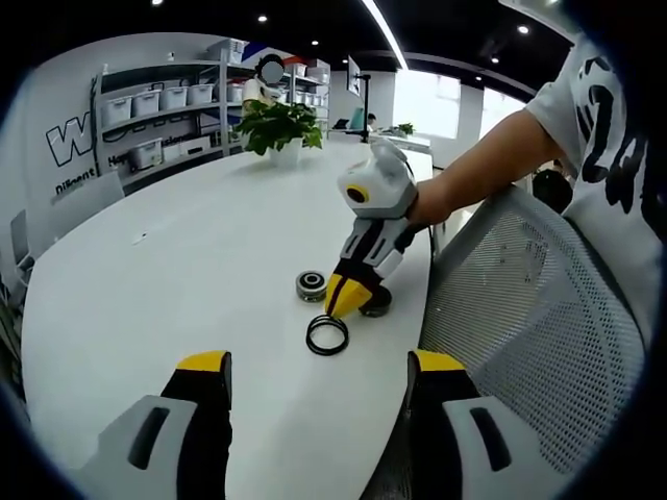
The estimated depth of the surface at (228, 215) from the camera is 478 mm.
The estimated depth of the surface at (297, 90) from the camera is 3409 mm.
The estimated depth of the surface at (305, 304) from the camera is 269 mm.
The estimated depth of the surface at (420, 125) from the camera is 4313 mm.
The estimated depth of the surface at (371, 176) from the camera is 214 mm.
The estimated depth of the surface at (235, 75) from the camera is 2156 mm.
